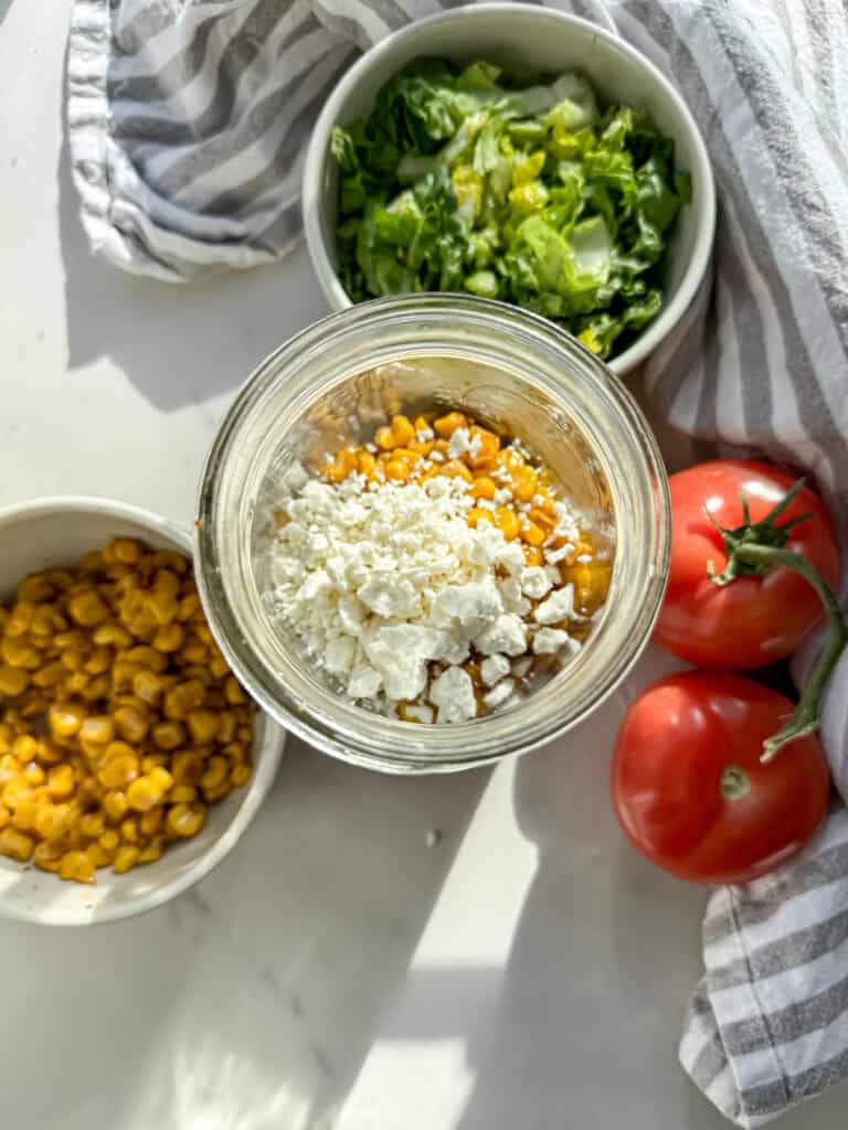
- What depth does the camera see the chopped romaine lettuce at, in inches?
- 18.7 in.
- What depth does the camera see the tomato calyx located at (754, 537) at, in inches?
- 17.7 in.
- What depth does the camera see the red tomato located at (716, 780) at, in inches?
- 17.9 in.
- What depth does the camera see the point at (600, 638) at, in inches?
- 16.6 in.
- What depth does the camera see the point at (370, 854) at, in inches?
- 19.3 in.
- What depth does the camera see the point at (585, 544) at, in inches?
- 17.3 in.
